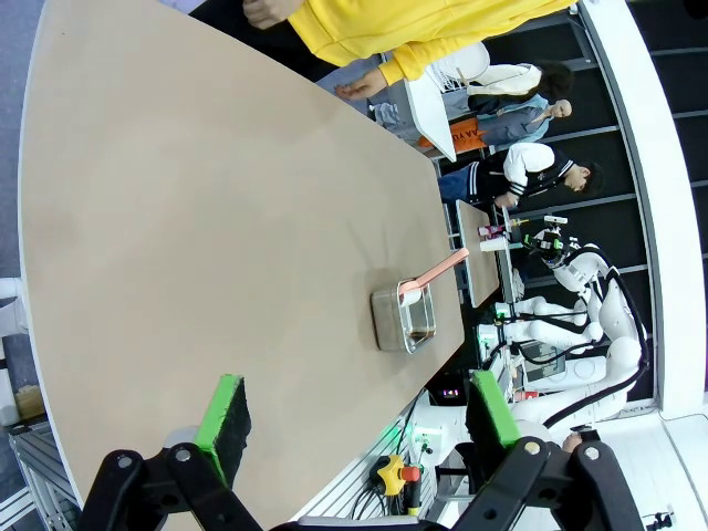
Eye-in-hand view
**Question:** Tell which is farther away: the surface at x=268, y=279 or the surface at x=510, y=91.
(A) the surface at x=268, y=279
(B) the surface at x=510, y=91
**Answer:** B

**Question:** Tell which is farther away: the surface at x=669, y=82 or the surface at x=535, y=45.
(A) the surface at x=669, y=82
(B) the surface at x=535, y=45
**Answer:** B

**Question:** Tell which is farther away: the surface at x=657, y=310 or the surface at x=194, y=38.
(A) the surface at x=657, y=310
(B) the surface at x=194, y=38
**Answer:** A

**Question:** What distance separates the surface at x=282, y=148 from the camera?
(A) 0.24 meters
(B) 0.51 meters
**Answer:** B

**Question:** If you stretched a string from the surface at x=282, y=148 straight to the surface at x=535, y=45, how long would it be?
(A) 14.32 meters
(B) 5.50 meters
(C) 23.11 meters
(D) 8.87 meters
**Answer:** B

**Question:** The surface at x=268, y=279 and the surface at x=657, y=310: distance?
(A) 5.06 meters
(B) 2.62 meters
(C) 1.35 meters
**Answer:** A

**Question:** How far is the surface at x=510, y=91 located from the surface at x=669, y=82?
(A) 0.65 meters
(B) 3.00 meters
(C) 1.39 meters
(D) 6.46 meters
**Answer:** B

